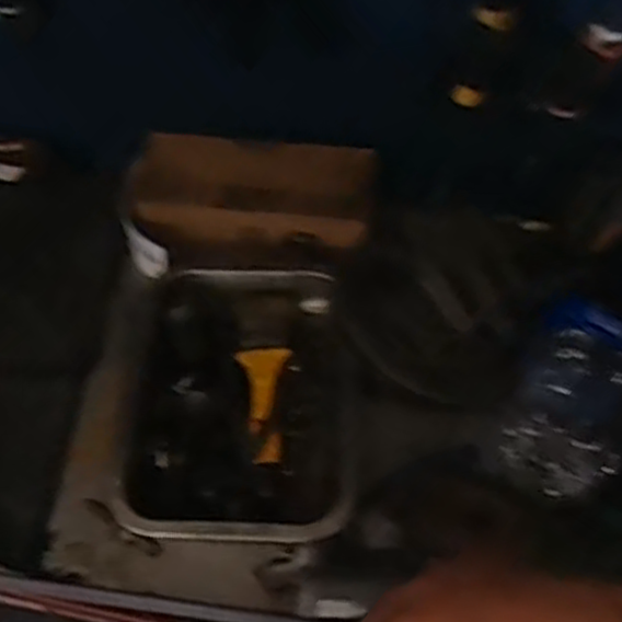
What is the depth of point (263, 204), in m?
0.721
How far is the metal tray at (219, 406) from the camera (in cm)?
69.4
